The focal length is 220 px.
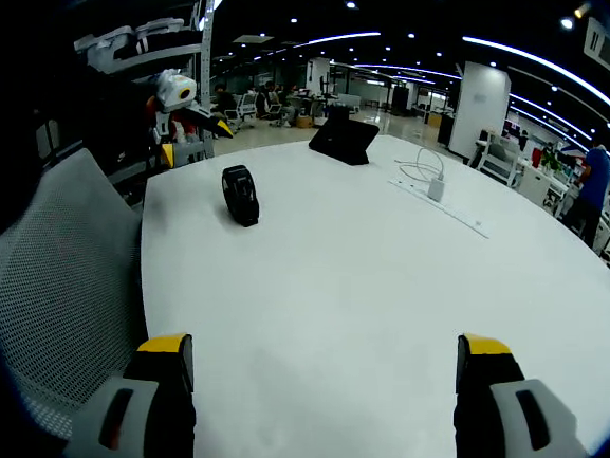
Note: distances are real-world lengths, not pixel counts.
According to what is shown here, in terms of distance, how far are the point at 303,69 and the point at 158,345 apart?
24.157ft

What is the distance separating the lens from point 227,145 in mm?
3525

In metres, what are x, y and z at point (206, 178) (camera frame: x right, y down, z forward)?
(-0.262, -0.135, 0.546)

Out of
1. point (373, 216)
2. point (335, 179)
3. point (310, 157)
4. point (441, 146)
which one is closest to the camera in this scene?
point (373, 216)

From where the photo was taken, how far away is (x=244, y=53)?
503.7 centimetres

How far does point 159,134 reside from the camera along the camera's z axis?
1.074 ft

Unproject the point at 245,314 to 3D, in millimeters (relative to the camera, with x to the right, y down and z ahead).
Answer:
(-68, 96, 234)

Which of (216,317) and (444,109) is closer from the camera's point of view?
(216,317)

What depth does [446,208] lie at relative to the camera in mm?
459

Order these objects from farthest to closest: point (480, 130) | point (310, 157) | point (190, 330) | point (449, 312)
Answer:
point (480, 130)
point (310, 157)
point (449, 312)
point (190, 330)

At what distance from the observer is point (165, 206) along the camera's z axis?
0.428m

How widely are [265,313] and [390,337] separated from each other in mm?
141

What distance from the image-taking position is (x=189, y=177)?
1.816 feet

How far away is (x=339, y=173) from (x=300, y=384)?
0.512 meters

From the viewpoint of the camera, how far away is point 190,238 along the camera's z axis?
34.1 cm

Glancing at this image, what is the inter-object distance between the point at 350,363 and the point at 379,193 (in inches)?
15.76

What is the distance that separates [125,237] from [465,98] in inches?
235.47

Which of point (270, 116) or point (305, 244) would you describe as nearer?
point (305, 244)

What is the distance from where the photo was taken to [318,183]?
0.524m

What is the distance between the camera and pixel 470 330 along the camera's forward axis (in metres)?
0.205

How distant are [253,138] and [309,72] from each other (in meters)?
3.292

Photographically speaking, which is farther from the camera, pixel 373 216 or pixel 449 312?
pixel 373 216

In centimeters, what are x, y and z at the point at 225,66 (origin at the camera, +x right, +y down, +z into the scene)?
(-242.3, -482.8, 507.9)
